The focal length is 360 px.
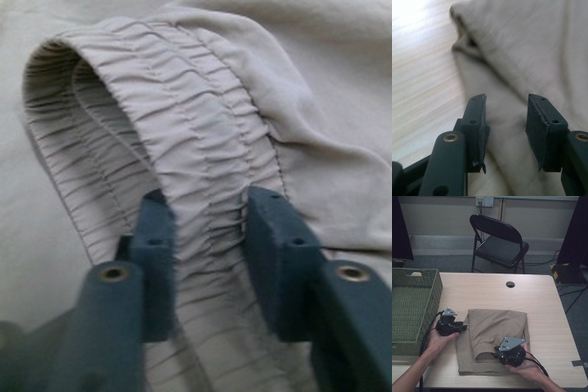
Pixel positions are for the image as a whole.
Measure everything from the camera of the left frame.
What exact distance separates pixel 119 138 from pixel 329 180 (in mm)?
74

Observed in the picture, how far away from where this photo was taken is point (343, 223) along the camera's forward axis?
0.397ft

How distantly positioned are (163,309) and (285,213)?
0.035 meters

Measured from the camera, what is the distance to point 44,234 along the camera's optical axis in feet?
0.335

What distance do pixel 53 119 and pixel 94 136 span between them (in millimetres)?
17

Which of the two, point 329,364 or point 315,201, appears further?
point 315,201

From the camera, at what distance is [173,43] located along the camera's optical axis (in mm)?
102

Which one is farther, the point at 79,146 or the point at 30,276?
the point at 79,146

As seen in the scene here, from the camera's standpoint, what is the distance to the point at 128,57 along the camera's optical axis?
0.093 metres

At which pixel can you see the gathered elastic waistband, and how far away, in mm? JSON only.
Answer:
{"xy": [201, 106], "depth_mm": 93}

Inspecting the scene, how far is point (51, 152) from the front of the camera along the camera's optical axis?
121 mm

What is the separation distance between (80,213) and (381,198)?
10.1cm

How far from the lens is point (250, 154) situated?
0.330ft

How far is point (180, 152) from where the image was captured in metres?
0.089

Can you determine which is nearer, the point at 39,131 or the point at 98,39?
the point at 98,39

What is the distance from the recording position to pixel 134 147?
0.119m

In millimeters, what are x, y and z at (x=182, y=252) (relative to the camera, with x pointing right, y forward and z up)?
(-4, 90, -14)

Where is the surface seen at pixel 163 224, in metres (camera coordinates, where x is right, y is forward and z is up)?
(-0.007, 0.081, -0.007)
